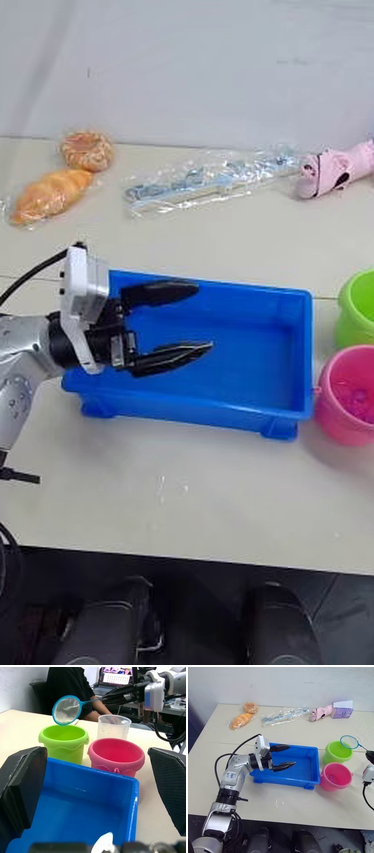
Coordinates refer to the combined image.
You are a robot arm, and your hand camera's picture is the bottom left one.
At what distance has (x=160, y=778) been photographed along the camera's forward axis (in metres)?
0.086

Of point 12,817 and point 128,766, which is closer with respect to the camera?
point 12,817

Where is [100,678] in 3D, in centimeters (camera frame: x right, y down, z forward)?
(6.9, -75.8, 140.1)

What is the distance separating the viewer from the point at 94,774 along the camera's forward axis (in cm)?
26.0

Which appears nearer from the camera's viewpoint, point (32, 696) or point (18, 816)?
point (18, 816)

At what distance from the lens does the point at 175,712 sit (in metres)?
1.025

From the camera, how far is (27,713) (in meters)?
0.733

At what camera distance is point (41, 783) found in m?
0.087

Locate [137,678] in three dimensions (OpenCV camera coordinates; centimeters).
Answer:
(8.8, -16.3, 30.4)

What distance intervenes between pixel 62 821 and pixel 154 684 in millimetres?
285

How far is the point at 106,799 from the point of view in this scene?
0.900 feet

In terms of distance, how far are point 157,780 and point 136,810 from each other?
0.126 meters

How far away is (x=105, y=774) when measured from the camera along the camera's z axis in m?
0.255

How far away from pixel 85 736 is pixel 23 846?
23.3cm

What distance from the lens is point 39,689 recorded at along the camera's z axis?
2.969 ft

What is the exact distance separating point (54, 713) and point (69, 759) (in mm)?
114

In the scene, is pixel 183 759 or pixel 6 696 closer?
pixel 183 759
